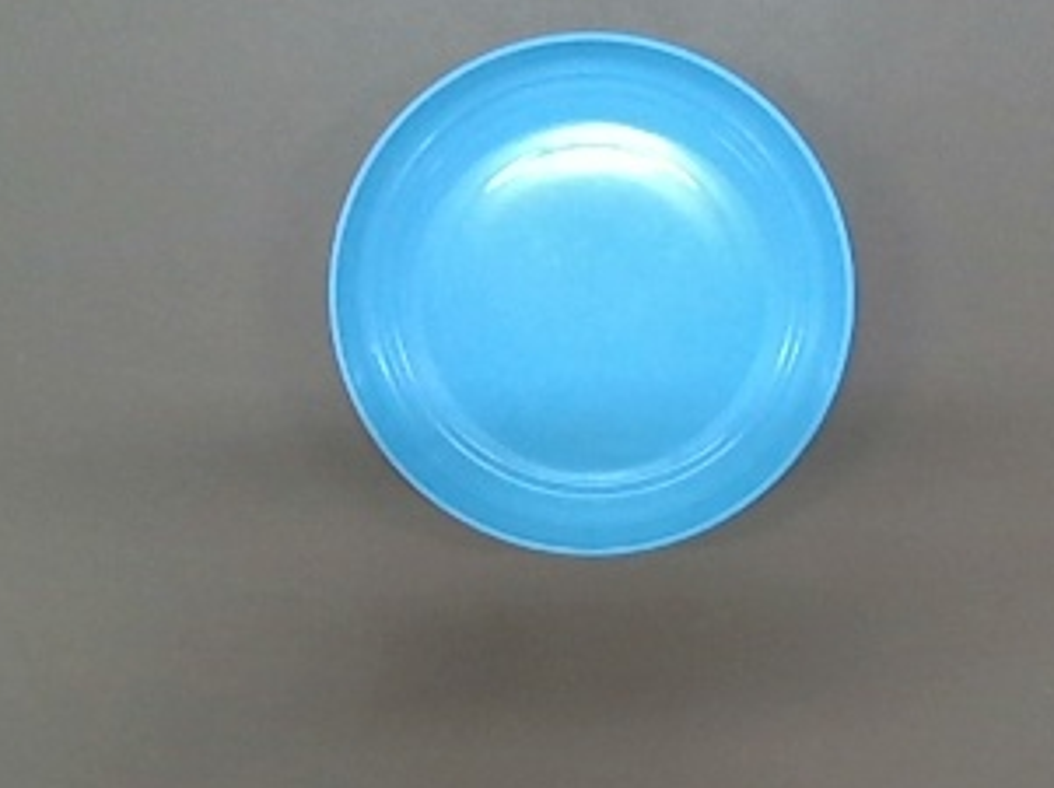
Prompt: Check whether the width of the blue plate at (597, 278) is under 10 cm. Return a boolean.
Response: False

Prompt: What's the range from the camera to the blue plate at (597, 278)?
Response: ~52.7 cm.

